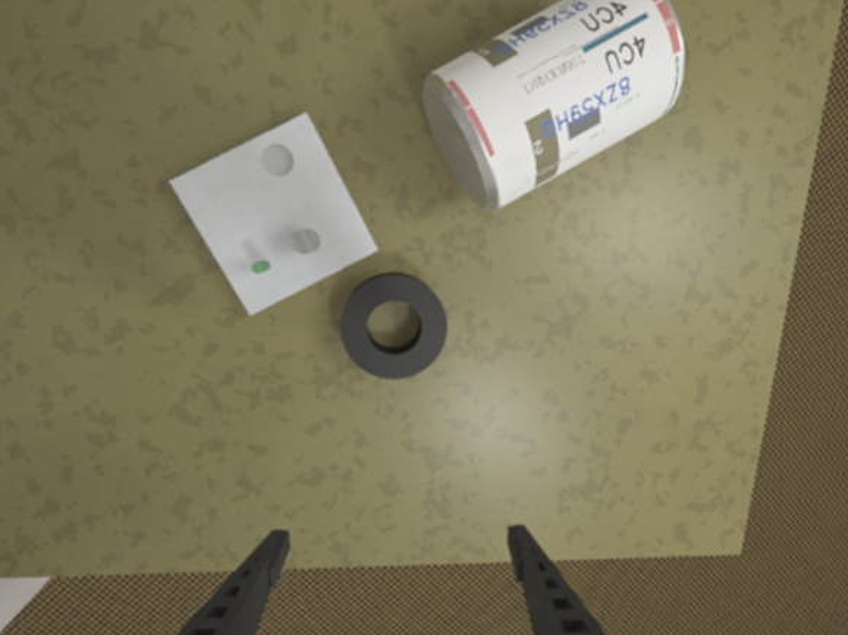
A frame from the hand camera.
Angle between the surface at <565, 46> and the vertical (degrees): 69°
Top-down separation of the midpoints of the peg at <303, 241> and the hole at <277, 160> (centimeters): 4.6 cm
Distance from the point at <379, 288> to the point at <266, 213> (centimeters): 7.5 cm
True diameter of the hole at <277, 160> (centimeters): 1.7 cm
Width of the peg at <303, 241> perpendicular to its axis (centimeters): 1.3 cm
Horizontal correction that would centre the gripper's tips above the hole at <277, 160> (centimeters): 16.0 cm
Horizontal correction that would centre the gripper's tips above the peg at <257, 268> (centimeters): 11.5 cm
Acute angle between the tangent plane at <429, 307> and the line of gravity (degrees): 90°
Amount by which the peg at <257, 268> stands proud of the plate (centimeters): 1.8 cm
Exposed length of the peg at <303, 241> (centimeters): 1.7 cm
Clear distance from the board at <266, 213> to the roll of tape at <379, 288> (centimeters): 1.3 cm
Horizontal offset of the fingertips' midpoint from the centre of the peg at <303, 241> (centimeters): 11.4 cm
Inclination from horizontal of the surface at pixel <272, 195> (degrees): 0°
